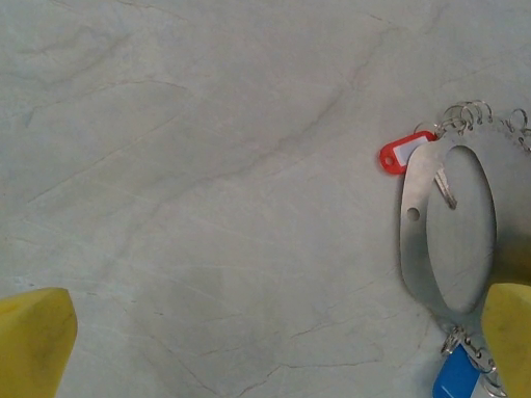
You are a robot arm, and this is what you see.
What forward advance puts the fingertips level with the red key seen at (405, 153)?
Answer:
19.1 cm
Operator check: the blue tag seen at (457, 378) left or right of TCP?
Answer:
right
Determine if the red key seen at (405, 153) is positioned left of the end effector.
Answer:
no
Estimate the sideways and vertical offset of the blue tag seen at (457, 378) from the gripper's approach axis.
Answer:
right by 11.0 cm / down by 15.7 cm
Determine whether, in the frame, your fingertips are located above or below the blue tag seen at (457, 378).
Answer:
above
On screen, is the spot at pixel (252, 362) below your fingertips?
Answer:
yes
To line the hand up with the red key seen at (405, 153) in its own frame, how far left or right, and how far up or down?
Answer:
right by 9.2 cm / down by 5.4 cm
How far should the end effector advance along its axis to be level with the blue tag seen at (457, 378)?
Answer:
9.1 cm
